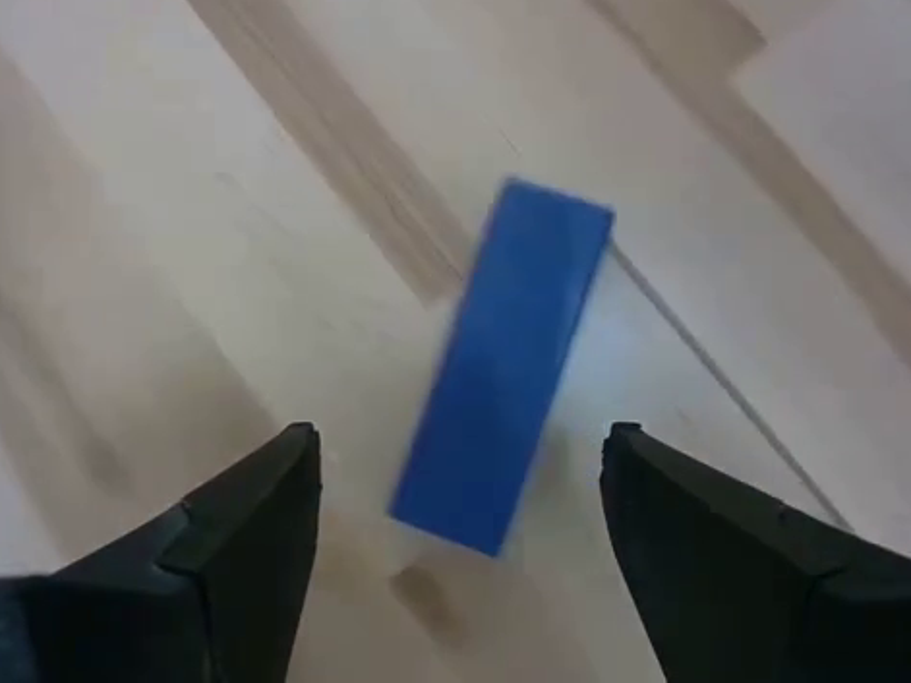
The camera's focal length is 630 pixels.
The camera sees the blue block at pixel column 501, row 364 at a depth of 0.14 m.
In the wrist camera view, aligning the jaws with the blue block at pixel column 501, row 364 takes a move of 0.01 m right and 0.00 m up.
